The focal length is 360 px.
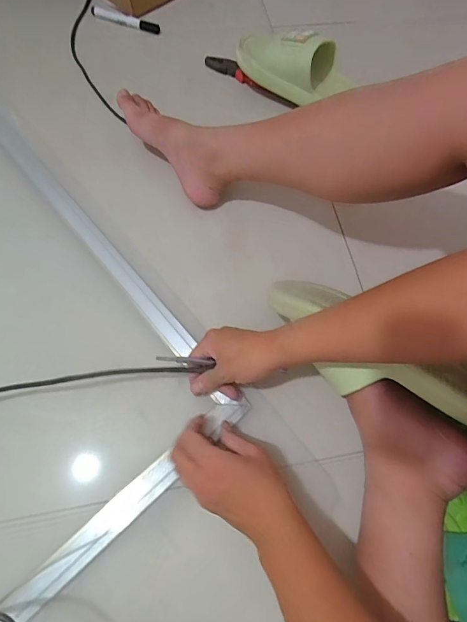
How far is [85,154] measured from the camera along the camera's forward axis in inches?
22.15

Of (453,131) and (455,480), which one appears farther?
(455,480)

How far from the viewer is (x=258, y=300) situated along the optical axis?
49.4cm

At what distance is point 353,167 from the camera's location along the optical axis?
1.280ft

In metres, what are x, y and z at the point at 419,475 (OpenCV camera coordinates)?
(0.180, 0.159, 0.360)

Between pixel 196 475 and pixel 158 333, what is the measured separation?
0.611ft

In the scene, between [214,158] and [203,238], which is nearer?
[214,158]

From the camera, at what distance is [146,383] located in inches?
17.87

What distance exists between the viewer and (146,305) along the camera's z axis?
47.4 cm

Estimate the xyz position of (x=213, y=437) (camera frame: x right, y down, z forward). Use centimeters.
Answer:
(-2.4, 14.4, 42.0)

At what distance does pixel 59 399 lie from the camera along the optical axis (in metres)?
0.436

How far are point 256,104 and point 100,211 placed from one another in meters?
0.368

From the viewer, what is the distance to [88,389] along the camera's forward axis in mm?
441

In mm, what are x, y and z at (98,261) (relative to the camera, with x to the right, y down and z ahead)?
(-186, -69, 492)

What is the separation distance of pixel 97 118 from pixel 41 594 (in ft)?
2.135

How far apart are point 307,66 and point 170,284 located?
1.377 feet

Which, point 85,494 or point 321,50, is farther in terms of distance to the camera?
point 321,50

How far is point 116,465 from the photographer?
0.414 metres

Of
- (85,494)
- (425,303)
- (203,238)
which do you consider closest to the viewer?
(425,303)

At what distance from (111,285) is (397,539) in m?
0.425

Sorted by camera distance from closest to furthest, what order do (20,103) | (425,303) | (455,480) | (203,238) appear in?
(425,303) < (455,480) < (203,238) < (20,103)

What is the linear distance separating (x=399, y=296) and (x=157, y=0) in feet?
2.770

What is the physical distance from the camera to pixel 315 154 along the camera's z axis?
0.413 m
